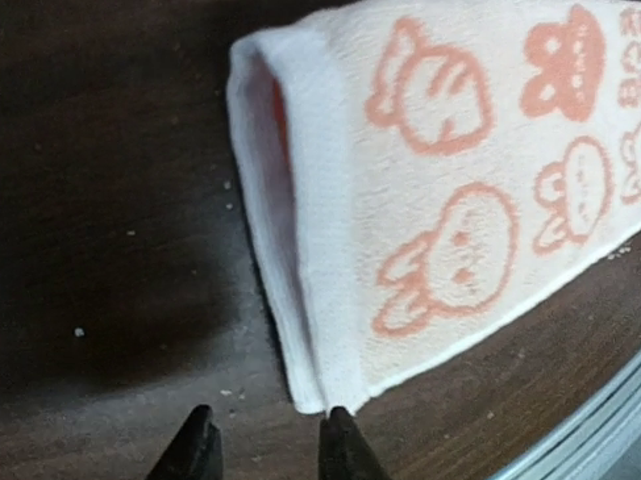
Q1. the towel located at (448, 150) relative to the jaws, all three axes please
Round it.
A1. Right 5 cm; up 5 cm; forward 6 cm.

